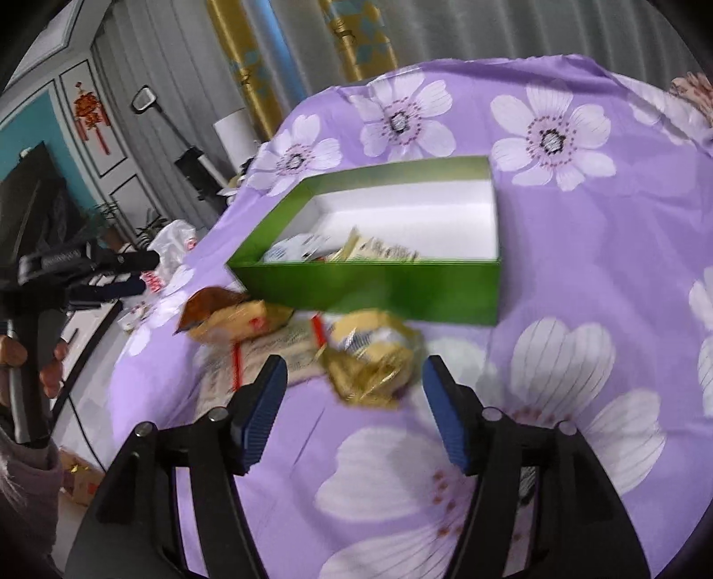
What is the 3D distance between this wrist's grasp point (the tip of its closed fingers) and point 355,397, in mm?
58

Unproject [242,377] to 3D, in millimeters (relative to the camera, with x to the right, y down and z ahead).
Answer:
(-105, 79, 223)

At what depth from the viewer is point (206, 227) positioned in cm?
186.6

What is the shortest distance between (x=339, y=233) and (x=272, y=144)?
18.32 inches

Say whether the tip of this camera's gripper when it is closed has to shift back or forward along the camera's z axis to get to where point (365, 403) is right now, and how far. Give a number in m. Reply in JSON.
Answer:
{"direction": "forward", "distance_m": 0.051}

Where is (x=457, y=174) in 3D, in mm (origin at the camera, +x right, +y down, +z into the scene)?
(125, -147, 307)

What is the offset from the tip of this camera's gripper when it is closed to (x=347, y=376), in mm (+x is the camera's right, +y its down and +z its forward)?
(-8, 18, 38)

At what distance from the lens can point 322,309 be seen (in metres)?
0.269

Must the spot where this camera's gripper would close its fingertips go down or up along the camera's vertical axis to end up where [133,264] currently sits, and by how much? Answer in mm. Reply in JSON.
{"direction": "up", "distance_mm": 57}

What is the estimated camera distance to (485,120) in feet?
1.264

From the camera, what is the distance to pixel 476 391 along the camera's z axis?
17.1 centimetres

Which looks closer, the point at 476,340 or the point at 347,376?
the point at 347,376

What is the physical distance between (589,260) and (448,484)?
24.7 centimetres

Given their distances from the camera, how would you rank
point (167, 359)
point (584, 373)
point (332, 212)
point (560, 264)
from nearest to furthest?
point (584, 373) < point (560, 264) < point (167, 359) < point (332, 212)

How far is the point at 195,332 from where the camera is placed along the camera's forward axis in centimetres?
22.2

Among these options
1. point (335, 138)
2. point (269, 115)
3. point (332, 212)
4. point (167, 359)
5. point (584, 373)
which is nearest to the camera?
point (584, 373)

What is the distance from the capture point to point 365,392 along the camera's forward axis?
165mm

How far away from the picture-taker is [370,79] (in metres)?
0.558

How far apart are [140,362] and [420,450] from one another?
15.81 inches

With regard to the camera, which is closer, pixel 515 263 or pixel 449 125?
pixel 515 263

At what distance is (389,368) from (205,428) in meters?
0.120

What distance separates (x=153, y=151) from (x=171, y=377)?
208.2cm

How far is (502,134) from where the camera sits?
37.9cm

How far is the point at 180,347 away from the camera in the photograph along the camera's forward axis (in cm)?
30.6

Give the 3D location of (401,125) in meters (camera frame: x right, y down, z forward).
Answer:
(0.086, -0.332, 0.471)

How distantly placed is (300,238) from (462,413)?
0.274 meters

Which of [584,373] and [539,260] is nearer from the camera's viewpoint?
[584,373]
